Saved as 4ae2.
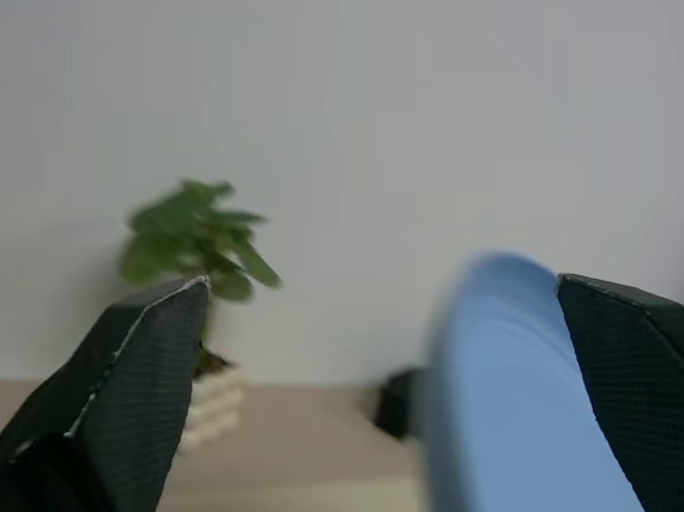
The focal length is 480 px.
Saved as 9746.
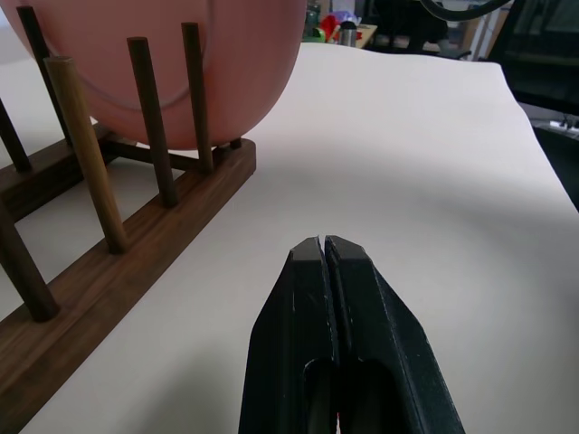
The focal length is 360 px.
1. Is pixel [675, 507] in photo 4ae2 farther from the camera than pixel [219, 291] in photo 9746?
no
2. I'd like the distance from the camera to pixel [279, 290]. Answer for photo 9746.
about 7.4 cm
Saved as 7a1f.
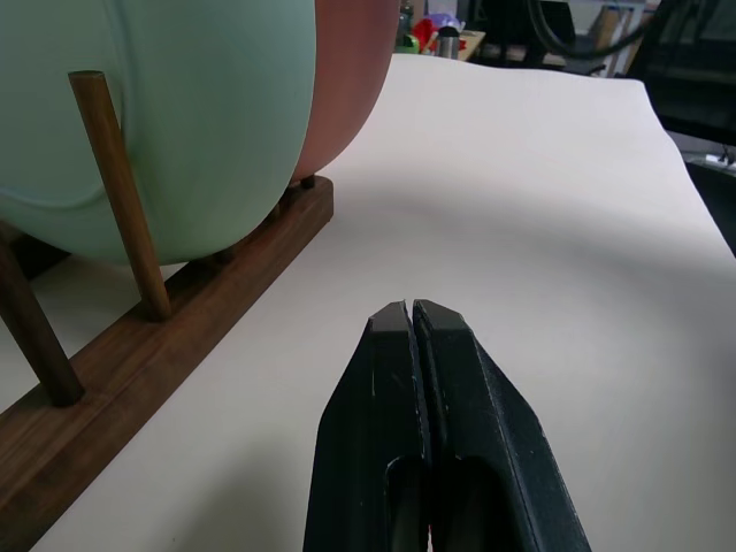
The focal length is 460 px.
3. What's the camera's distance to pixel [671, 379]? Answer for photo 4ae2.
about 6.8 cm
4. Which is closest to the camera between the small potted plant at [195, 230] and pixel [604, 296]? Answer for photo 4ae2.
pixel [604, 296]
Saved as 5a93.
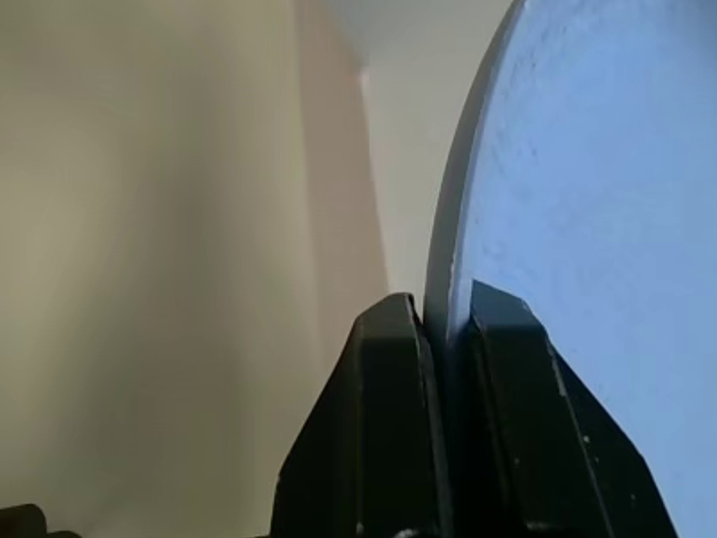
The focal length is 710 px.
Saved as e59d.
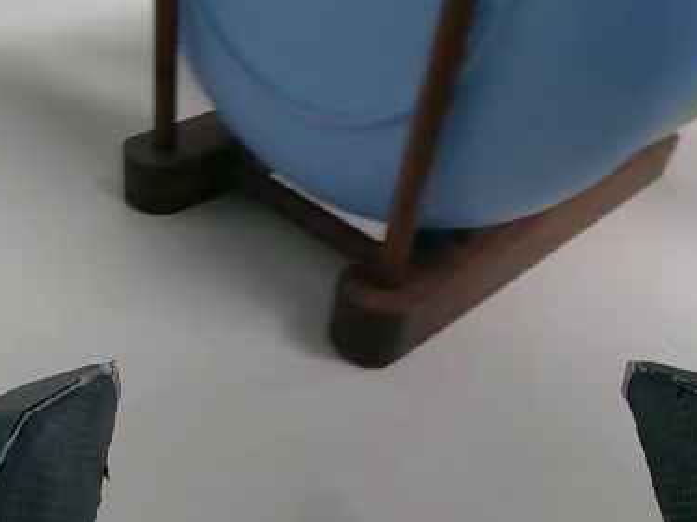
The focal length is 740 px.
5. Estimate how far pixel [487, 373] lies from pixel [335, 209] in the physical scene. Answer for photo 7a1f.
about 19.6 cm
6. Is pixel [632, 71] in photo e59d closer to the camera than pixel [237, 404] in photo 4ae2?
yes
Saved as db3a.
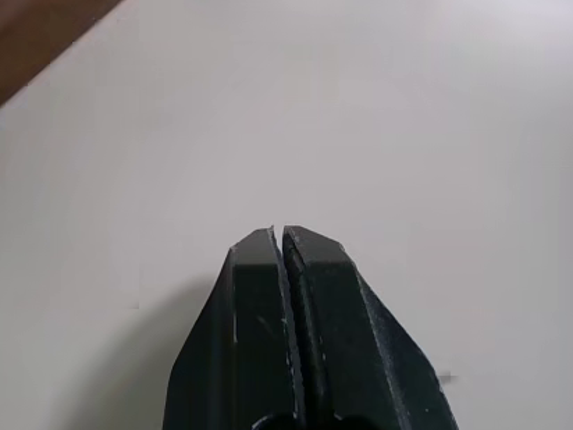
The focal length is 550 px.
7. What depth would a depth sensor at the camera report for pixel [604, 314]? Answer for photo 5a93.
about 12.8 cm
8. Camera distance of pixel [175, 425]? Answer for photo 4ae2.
about 8.1 cm
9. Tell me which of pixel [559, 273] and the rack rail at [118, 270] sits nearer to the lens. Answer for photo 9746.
the rack rail at [118, 270]
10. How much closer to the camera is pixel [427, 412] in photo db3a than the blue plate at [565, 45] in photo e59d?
9.2 cm
